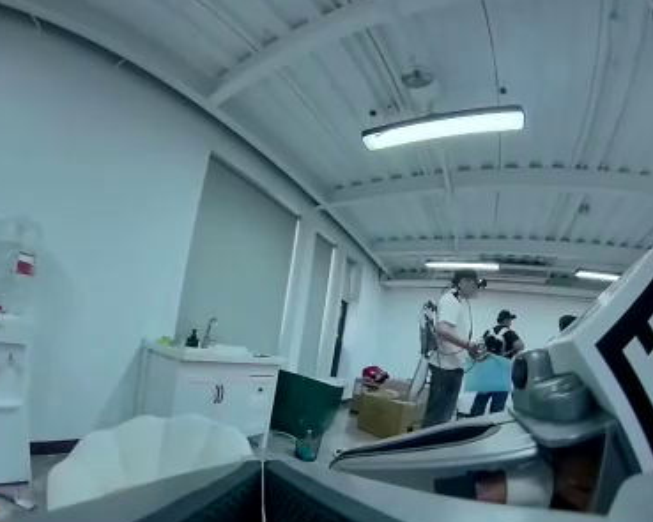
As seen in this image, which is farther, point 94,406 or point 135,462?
point 94,406

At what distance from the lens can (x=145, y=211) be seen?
1585mm

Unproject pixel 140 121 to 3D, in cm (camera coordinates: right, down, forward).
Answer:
(-121.5, -107.4, 158.7)

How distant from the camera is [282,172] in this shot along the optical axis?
117.48 inches

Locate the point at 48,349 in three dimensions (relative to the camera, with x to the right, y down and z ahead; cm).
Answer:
(-149.0, 39.2, 90.7)

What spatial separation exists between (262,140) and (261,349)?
2.055m

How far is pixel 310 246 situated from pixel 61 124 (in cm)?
276.3

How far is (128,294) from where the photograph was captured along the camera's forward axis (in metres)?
1.400

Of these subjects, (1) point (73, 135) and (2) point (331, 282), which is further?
(2) point (331, 282)

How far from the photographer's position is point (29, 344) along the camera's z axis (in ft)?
2.227

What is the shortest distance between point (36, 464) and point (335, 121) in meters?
3.296

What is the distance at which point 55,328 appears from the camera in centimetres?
96.8

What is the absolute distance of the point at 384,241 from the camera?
4721mm

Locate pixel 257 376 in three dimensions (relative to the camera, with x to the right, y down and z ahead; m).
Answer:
(-0.480, 0.823, 1.757)

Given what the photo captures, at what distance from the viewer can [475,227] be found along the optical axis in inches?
152.73

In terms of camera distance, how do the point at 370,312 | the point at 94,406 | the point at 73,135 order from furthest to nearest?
the point at 370,312, the point at 73,135, the point at 94,406

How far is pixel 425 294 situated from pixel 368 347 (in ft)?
4.524

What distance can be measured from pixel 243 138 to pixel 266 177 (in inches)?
17.80

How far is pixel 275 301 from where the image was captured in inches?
113.68

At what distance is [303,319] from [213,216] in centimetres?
163.9

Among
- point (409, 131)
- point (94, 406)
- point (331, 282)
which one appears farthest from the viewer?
point (331, 282)

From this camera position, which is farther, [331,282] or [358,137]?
[331,282]

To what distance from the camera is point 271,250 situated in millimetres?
2895
